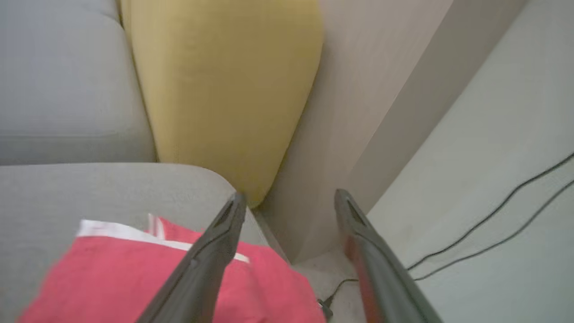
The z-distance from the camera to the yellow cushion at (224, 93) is 41 cm.
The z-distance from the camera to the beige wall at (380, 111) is 39 cm.
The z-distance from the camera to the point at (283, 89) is 46 cm.
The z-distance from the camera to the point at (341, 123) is 47 cm.
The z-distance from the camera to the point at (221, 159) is 51 cm.
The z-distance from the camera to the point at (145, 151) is 45 cm.
